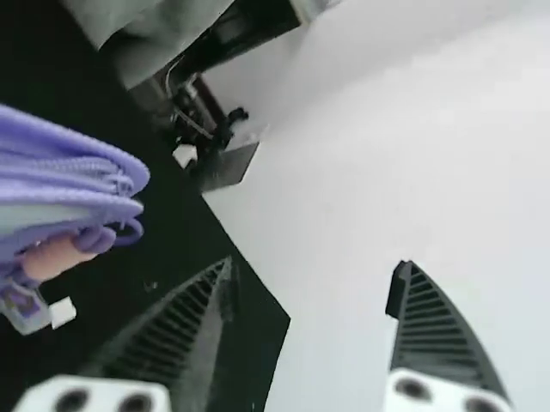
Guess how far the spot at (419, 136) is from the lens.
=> about 0.862m
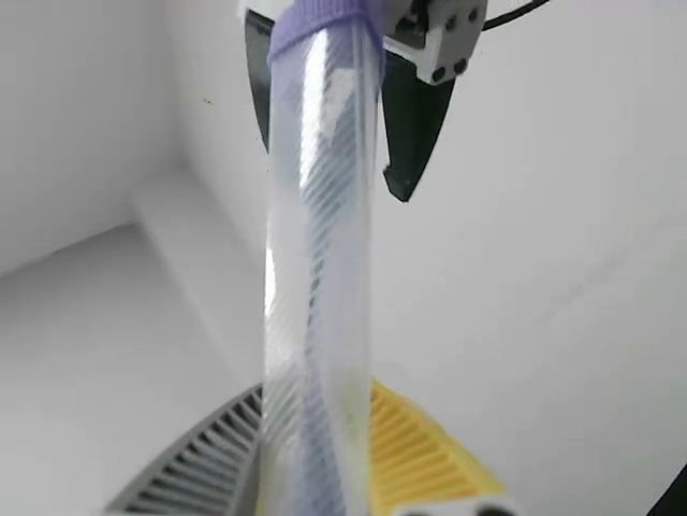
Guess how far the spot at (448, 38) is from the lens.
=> about 0.146m
